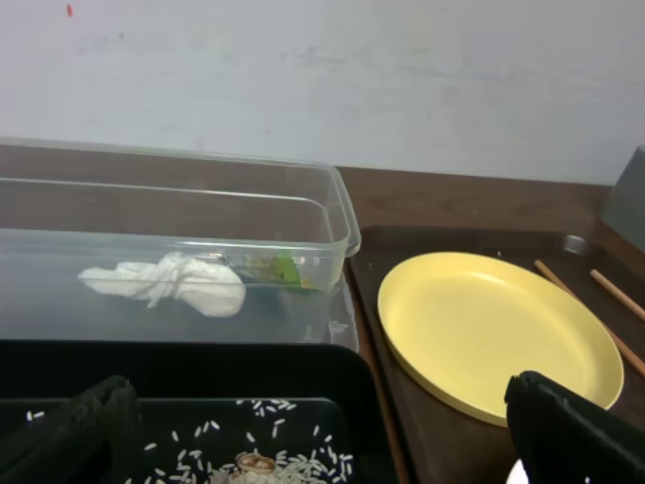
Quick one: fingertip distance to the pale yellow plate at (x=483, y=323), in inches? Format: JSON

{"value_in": 12.0}

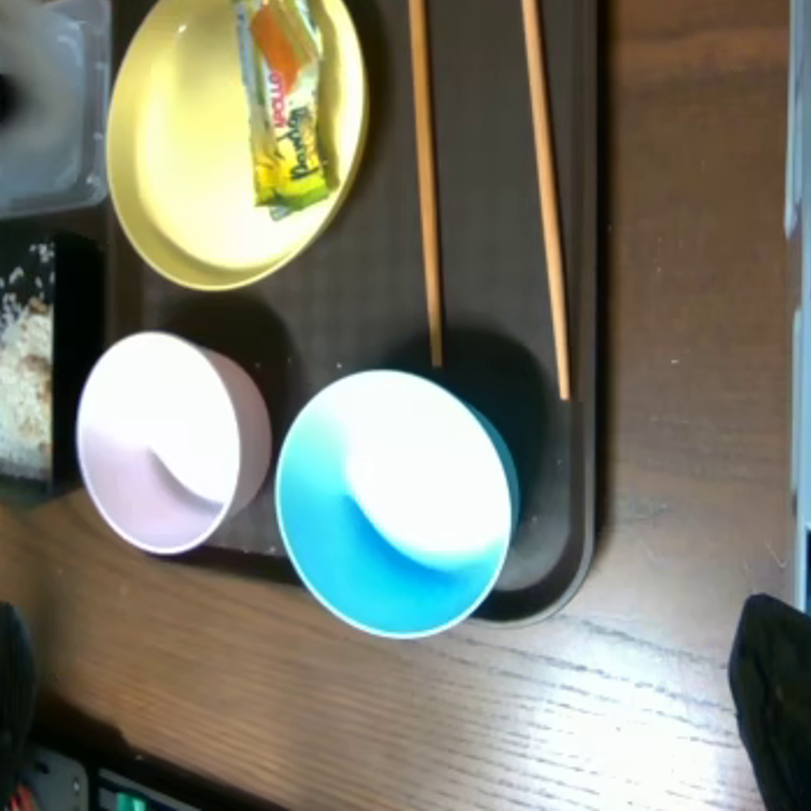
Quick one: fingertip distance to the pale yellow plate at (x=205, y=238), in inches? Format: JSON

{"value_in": 15.1}

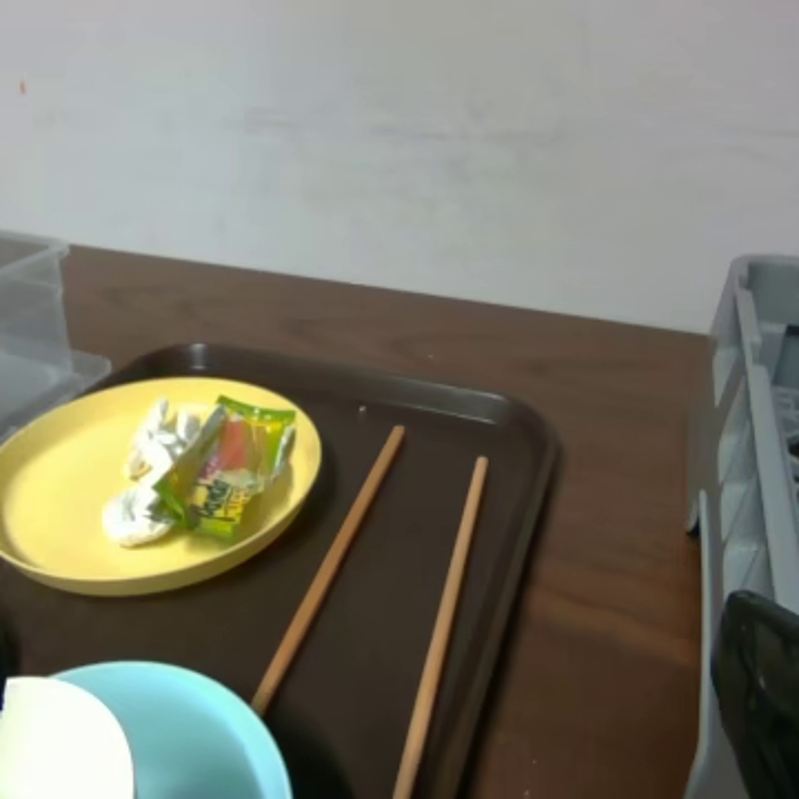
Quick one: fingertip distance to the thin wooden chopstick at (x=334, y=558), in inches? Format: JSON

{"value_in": 10.1}

